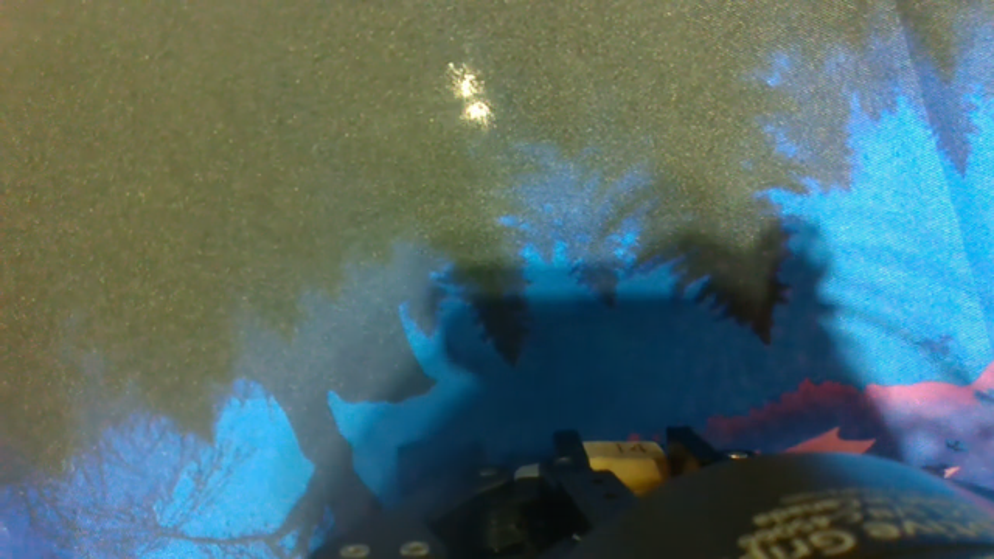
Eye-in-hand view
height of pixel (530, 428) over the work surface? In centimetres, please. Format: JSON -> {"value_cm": 0.0}
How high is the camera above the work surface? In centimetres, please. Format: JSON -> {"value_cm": 23.7}
